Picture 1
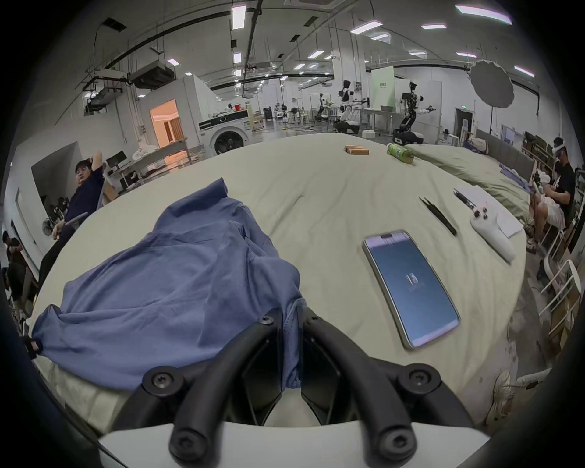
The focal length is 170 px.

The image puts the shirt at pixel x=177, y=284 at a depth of 15.7 centimeters.
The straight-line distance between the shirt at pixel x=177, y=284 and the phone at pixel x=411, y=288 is 25.6 centimeters.
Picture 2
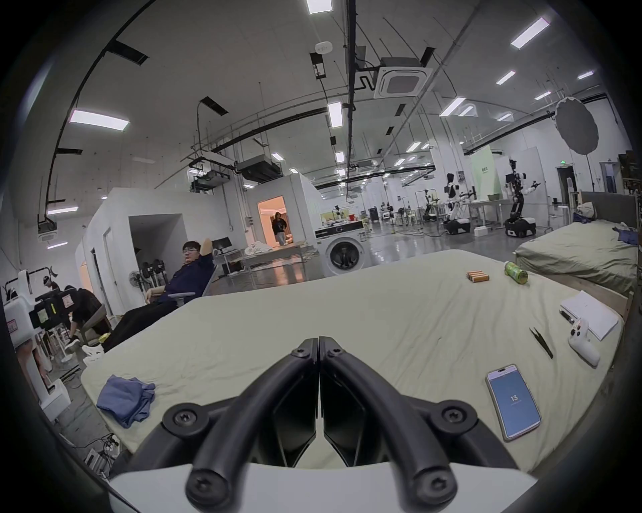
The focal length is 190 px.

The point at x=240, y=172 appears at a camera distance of 562.3 centimeters.
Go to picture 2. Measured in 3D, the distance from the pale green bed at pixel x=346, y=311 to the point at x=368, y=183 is 845.7 centimeters.
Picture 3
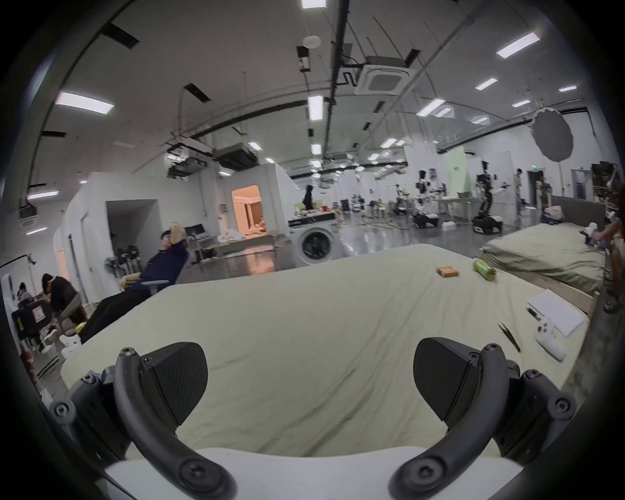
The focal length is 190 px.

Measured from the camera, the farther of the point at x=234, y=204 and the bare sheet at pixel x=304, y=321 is the point at x=234, y=204.
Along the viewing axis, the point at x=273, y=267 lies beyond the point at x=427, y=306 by 300.3 centimeters.
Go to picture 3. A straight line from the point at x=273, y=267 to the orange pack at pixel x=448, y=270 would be 314.9 centimeters long.
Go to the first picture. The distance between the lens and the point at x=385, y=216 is 26.5 centimeters.
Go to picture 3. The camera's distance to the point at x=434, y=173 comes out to 571.8 centimeters.
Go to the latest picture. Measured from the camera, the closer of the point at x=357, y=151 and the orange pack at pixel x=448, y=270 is the orange pack at pixel x=448, y=270.
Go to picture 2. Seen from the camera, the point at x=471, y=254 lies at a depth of 87.8 centimeters.
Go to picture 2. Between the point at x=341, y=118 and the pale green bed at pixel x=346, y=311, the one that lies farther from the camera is the point at x=341, y=118.
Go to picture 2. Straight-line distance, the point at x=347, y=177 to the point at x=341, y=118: 422.1 centimeters.
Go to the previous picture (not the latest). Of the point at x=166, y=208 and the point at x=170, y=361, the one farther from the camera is the point at x=166, y=208.
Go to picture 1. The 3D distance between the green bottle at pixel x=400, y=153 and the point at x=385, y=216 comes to 41.0 centimeters.
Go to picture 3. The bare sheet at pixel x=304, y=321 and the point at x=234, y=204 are 754.2 centimeters apart.
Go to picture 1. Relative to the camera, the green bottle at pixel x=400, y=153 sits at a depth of 49.2 centimeters.
